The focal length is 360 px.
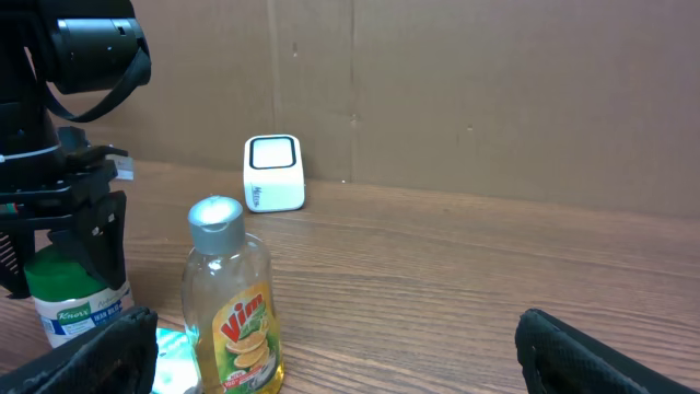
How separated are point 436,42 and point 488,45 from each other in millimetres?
73

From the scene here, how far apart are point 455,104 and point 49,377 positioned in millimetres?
568

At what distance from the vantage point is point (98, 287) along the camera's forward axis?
26.9cm

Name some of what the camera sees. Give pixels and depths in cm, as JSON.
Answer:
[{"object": "green-capped jar", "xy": [76, 306], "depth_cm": 26.2}]

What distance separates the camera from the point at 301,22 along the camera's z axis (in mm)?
566

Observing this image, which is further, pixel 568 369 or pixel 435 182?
pixel 435 182

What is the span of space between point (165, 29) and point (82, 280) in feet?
1.770

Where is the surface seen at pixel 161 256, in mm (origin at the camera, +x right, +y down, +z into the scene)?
(-234, 77, 445)

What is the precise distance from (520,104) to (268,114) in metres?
0.421

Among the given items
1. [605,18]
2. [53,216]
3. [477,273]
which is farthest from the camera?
[605,18]

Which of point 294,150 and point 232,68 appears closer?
point 294,150

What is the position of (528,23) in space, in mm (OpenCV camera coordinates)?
(250, -237, 484)

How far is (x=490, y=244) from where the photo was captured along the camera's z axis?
1.550 feet

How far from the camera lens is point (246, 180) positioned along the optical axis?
0.530 meters

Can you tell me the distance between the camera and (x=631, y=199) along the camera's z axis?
542mm

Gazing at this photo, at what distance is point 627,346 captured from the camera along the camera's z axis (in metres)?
0.319

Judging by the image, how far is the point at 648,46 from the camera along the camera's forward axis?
0.459 metres

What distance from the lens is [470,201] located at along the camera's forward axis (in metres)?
0.587
